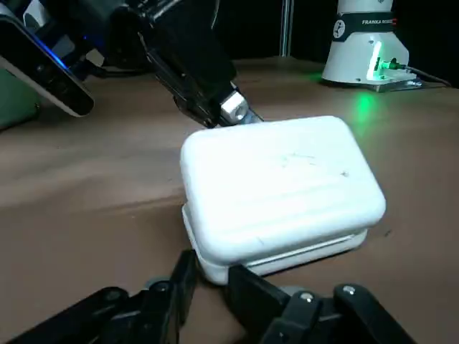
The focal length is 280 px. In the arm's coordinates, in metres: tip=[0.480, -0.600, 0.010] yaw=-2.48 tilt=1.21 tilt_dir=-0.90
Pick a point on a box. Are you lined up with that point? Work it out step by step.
Box: pixel (280, 190)
Where the gripper would land if lowered vertically: (216, 266)
Gap right in the image ≈ 0.036 m
Gap up in the image ≈ 0.016 m
Image right, in the arm's axes = (cos(yaw), sin(yaw)) = (cos(-2.48), sin(-2.48)) = (-0.789, -0.614)
Image up, in the arm's axes = (-sin(yaw), cos(yaw)) = (0.614, -0.789)
Move = gap right × image right + gap up × image up = 0.036 × (-0.789, -0.614) + 0.016 × (0.614, -0.789) = (-0.019, -0.035) m
Target = tip + move = (0.480, -0.600) + (-0.019, -0.035) = (0.461, -0.635) m
Length of the move = √((-0.019)² + (-0.035)²) = 0.040 m
Lined up (within 0.02 m)? 0.040 ≥ 0.02, so no
